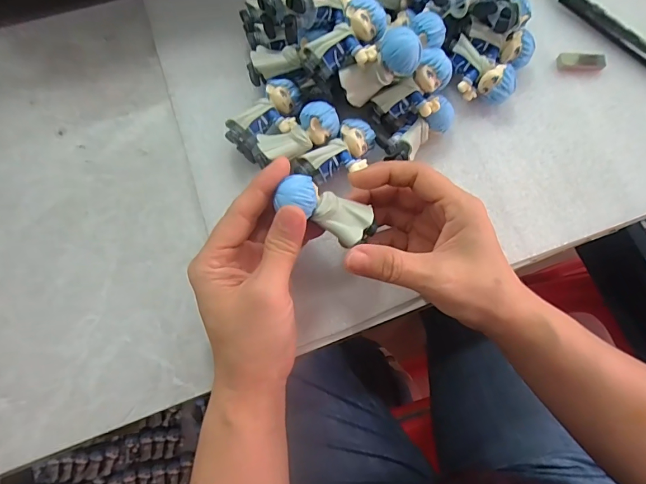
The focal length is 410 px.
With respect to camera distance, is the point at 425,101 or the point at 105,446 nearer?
the point at 425,101

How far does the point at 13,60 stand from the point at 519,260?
0.414 meters

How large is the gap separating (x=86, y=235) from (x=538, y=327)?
302 mm

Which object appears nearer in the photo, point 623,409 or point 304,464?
point 623,409

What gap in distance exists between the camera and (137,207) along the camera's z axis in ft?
1.007

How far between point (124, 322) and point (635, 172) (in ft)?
1.256

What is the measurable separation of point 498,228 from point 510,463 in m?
0.276

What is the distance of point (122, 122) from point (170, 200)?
0.251 ft

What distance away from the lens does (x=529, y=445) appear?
409 millimetres

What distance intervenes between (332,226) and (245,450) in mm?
131

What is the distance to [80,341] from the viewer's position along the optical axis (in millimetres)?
281

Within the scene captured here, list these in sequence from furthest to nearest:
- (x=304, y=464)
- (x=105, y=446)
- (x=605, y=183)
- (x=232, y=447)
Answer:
(x=105, y=446), (x=304, y=464), (x=605, y=183), (x=232, y=447)

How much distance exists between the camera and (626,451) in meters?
0.241

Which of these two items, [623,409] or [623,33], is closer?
[623,409]

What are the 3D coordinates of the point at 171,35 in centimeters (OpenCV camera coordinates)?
(-11.7, -16.2, 33.5)

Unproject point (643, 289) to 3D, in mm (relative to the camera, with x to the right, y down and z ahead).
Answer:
(377, 56, 457)

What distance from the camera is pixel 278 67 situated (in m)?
0.292

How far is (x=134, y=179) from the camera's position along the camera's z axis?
0.313 m

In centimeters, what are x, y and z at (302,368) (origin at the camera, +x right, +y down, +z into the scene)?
(-2.1, 13.8, 45.6)

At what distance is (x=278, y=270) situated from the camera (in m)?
0.223

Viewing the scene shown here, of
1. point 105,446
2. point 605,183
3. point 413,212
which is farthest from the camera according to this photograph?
point 105,446

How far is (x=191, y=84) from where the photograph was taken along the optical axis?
0.324 m

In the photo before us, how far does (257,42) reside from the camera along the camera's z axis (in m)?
0.305
